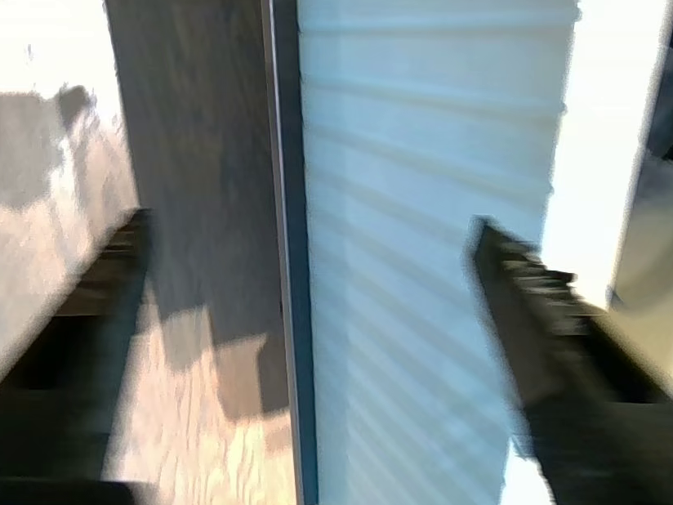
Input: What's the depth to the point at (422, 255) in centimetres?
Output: 35.0 centimetres
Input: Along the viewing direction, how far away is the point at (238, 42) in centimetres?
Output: 54.9 centimetres
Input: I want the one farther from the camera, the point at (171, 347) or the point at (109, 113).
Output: the point at (171, 347)
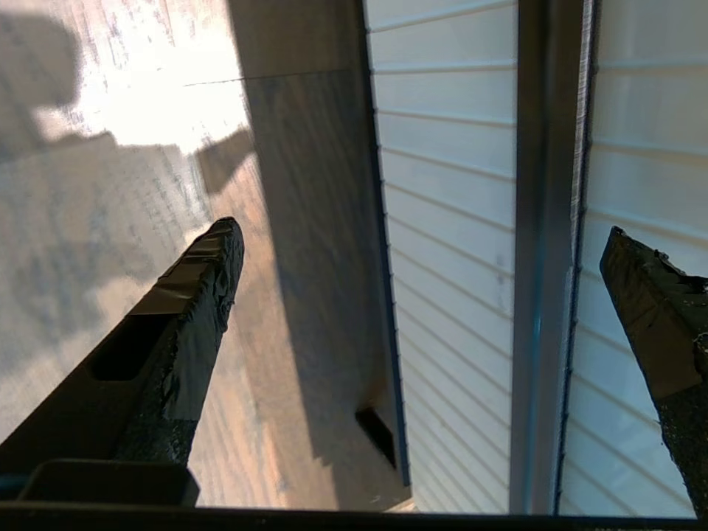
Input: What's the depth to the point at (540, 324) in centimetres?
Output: 16.6 centimetres
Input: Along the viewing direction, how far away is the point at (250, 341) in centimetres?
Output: 41.4 centimetres
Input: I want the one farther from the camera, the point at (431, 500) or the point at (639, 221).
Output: the point at (431, 500)
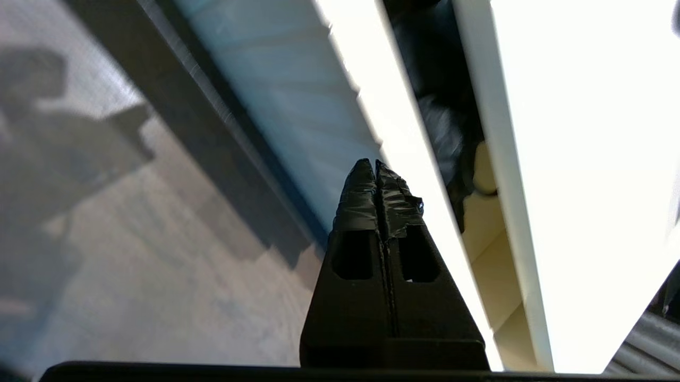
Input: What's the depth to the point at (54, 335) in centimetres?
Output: 44.8 centimetres
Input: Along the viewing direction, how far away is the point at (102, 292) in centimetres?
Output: 46.6 centimetres
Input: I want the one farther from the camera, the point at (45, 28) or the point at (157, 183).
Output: the point at (157, 183)
